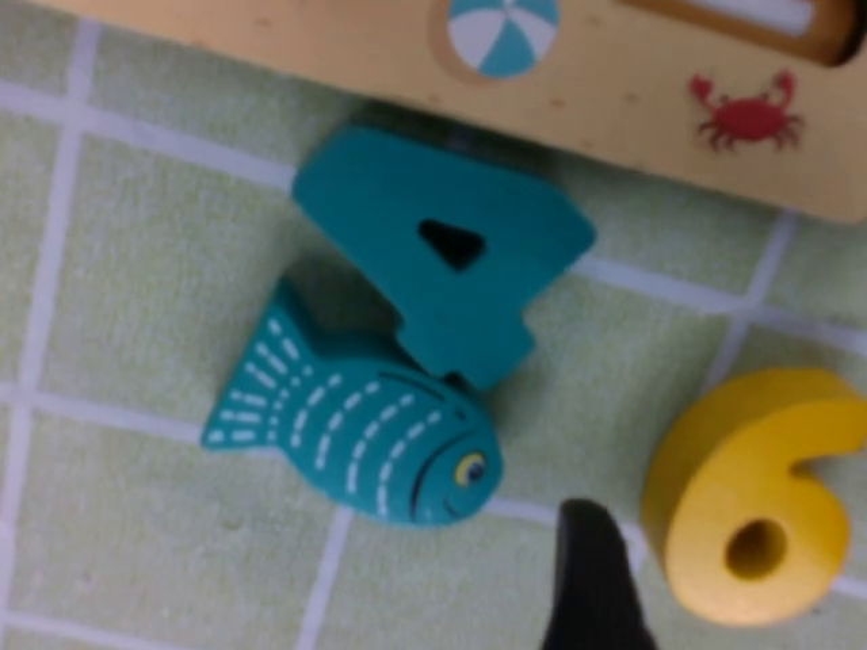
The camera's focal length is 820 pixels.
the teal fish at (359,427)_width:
2.7 cm
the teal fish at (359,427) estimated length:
4.8 cm
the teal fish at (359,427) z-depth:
13.2 cm
